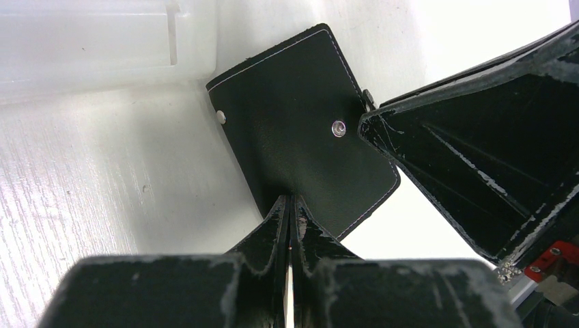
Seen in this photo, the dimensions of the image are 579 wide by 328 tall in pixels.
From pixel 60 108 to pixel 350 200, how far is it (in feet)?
0.456

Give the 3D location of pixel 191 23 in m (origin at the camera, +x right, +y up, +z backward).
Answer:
(-0.034, 0.046, -0.096)

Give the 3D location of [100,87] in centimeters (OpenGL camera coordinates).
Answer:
(-6.5, 2.6, -9.8)

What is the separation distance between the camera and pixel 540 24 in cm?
34.2

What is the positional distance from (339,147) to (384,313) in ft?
0.440

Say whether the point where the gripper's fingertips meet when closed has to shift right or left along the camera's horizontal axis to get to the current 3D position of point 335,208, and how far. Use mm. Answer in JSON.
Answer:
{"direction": "right", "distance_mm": 25}

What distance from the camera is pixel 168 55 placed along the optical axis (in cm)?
10.0

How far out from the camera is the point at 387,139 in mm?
132

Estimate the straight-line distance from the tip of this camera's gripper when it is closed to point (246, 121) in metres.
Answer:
0.045

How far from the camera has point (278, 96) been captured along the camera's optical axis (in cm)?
14.5

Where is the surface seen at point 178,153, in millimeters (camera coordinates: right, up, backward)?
(-53, 5, -135)

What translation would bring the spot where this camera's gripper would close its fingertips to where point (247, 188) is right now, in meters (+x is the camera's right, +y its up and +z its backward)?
(-0.022, 0.007, -0.003)

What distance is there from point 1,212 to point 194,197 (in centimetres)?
6.7

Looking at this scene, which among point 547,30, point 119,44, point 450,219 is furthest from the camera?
point 547,30

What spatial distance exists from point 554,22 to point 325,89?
39.4cm

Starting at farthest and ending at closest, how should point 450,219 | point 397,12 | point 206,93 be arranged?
point 397,12 → point 206,93 → point 450,219

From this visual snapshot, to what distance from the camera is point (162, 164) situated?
13.2 cm

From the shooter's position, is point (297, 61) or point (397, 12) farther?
point (397, 12)

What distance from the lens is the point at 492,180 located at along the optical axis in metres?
0.100

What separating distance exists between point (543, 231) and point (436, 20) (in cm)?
21.1

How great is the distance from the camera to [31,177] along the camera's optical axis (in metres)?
0.109

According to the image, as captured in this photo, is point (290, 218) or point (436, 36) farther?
point (436, 36)

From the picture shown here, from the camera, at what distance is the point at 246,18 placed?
0.507ft

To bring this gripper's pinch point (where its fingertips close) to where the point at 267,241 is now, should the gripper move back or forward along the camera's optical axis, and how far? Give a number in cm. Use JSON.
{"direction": "back", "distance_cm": 6.2}

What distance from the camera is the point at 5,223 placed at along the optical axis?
10.5 cm

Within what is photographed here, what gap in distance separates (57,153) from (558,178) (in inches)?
6.67
